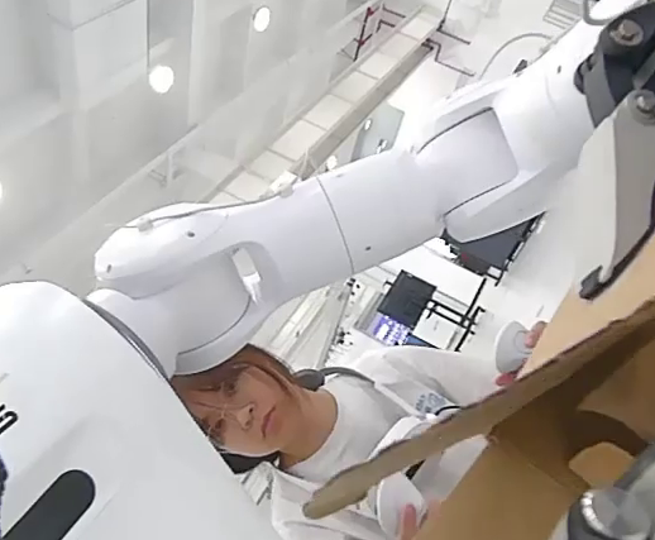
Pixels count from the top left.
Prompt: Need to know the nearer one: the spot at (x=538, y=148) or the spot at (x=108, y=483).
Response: The spot at (x=108, y=483), it seems.

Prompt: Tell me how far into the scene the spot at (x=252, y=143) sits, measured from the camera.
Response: Close to 6510 millimeters.

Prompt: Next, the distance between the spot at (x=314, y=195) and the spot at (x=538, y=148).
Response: Around 170 millimeters.

